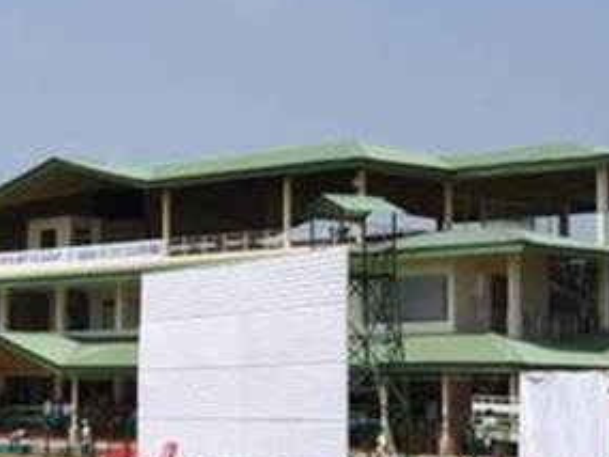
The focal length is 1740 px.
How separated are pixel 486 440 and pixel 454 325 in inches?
306

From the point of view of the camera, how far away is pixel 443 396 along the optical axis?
182ft

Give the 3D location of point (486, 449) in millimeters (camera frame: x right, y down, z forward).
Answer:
(5309, 6473, 51172)

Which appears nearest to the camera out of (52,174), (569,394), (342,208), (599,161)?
(569,394)

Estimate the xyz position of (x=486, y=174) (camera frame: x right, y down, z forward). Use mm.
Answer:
(6778, -2032, 65599)

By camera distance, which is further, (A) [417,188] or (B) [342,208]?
(A) [417,188]

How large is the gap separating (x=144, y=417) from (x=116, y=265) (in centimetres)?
1751

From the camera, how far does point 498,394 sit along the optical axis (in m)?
57.2

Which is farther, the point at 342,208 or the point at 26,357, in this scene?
the point at 26,357

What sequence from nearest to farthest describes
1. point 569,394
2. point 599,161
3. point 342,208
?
1. point 569,394
2. point 342,208
3. point 599,161

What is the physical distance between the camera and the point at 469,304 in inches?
2326

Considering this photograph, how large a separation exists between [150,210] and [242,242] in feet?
31.9

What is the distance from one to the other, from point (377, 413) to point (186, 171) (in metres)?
21.9

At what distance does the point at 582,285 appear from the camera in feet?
202

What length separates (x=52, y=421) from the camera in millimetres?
65469

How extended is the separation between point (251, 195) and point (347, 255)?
29.0 meters

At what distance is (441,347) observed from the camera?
55906 mm

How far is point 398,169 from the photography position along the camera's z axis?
213 feet

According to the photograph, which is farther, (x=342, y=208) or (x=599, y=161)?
(x=599, y=161)

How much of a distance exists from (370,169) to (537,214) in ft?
41.7

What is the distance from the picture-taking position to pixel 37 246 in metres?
79.2

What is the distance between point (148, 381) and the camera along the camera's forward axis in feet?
179

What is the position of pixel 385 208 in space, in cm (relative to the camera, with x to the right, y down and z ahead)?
(236, -59, 5105)
